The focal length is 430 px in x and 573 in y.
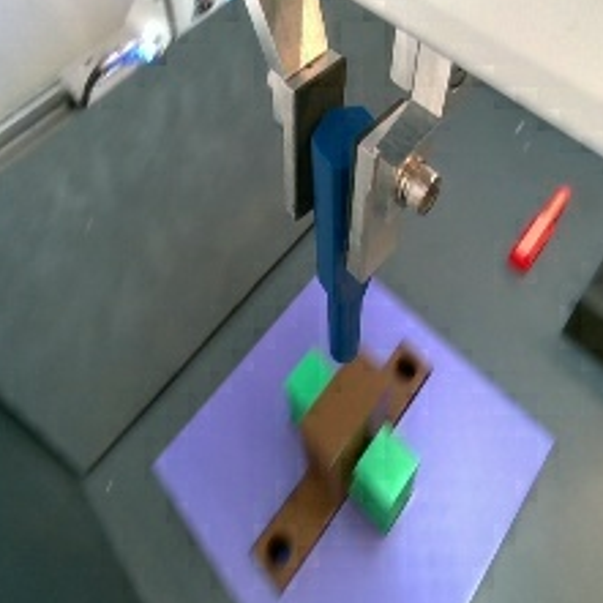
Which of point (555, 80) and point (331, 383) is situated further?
point (331, 383)

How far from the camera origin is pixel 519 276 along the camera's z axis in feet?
1.524

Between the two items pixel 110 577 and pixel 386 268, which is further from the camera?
pixel 386 268

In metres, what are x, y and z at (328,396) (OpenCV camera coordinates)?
(0.018, 0.048, 0.283)

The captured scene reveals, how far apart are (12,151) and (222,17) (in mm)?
465

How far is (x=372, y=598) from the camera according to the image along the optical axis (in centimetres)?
29.6

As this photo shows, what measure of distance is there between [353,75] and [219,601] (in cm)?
46.4

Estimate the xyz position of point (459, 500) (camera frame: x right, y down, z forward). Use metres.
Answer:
(0.120, 0.113, 0.319)

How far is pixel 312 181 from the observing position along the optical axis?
0.485 feet

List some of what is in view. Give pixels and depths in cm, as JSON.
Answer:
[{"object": "brown bar", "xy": [339, 465], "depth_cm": 27.5}, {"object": "lavender board", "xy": [481, 465], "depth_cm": 32.9}, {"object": "blue peg", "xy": [334, 263], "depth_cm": 15.4}, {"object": "green blocks", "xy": [383, 484], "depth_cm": 27.7}]

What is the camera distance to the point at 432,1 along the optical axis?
2.74 inches

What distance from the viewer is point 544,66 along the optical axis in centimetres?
6.0

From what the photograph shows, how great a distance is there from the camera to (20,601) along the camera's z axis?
26.8 centimetres

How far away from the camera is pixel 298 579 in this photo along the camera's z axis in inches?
12.09

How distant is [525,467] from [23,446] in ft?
1.383

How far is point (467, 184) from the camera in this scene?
1.752 ft

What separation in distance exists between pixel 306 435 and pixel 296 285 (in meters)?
0.232

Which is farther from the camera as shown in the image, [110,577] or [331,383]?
[110,577]
